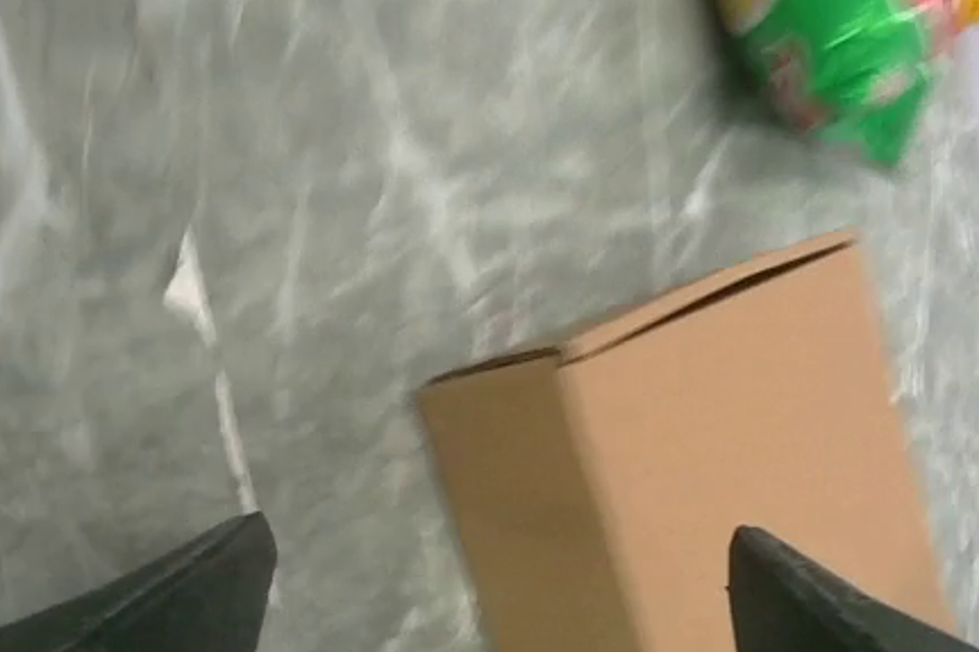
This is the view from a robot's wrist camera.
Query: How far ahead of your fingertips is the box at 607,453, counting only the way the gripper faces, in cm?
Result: About 7 centimeters along the axis.
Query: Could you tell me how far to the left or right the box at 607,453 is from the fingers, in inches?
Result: Should be 1 inch to the right.
